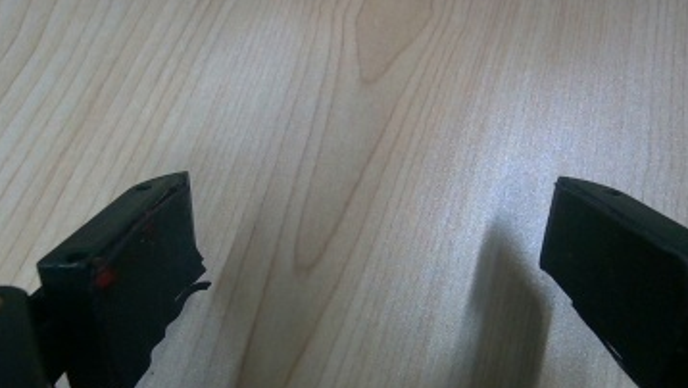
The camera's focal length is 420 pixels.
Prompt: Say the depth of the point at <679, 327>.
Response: ~62 mm

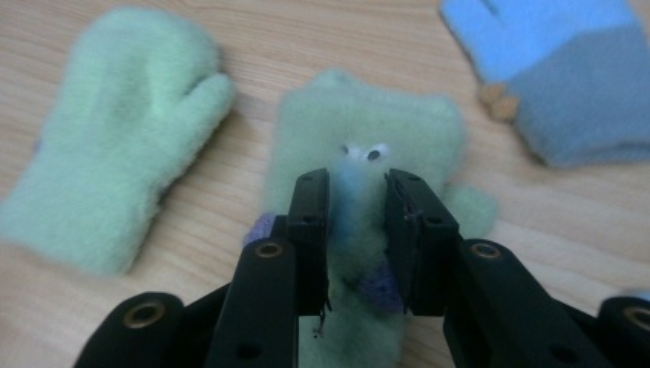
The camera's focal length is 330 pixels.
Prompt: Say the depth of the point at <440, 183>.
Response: ~106 mm

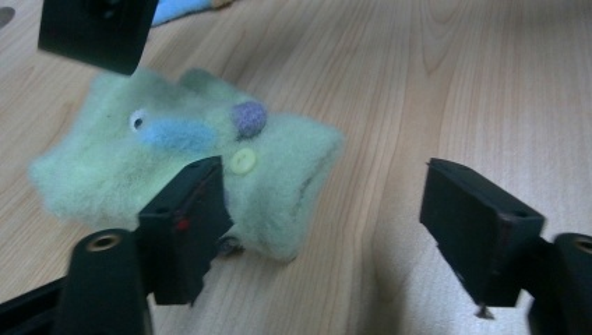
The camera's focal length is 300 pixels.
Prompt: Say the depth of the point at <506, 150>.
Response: ~143 mm

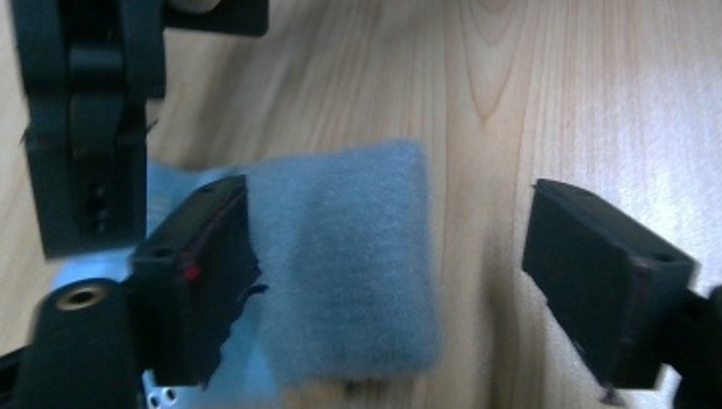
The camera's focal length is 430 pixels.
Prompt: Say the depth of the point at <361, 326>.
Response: ~121 mm

